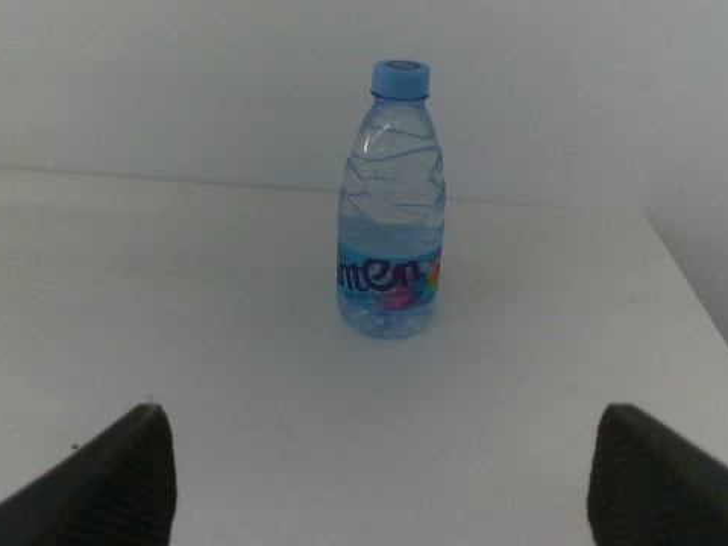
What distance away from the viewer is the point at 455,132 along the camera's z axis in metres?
0.609

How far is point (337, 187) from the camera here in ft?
2.102

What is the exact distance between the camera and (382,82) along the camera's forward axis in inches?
15.02

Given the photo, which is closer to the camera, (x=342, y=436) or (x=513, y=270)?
(x=342, y=436)

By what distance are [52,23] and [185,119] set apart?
132 mm

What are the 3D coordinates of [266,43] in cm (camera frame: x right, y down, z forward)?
(-8.3, -19.4, 57.7)

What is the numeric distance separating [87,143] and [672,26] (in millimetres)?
512

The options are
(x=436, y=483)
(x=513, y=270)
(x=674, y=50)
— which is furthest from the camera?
(x=674, y=50)

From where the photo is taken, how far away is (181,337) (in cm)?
42.7

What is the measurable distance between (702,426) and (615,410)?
31.4 centimetres

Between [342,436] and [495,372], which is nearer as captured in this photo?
[342,436]

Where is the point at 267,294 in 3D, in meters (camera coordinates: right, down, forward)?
(-0.068, 0.015, 0.477)

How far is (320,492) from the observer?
325mm

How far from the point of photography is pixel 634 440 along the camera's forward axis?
104 millimetres

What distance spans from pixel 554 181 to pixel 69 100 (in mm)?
443

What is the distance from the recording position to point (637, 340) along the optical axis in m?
0.457

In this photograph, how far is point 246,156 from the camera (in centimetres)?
62.9
